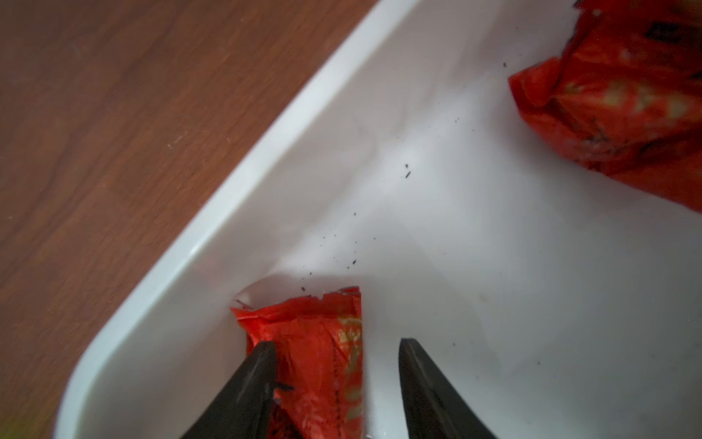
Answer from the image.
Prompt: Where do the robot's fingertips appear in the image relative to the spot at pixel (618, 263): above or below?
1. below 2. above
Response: 1

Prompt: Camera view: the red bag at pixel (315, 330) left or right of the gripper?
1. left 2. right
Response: 1

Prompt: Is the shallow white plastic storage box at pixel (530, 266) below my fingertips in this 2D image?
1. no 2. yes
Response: 1

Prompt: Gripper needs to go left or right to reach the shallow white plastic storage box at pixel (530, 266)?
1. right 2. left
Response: 1

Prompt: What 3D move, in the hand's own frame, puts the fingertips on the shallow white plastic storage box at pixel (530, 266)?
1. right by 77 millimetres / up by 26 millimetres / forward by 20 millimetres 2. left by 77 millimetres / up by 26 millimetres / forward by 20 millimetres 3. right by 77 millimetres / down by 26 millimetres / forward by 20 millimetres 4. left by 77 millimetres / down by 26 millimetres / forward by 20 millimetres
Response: 1

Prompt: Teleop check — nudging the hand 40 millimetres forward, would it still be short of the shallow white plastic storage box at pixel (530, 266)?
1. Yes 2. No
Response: 2

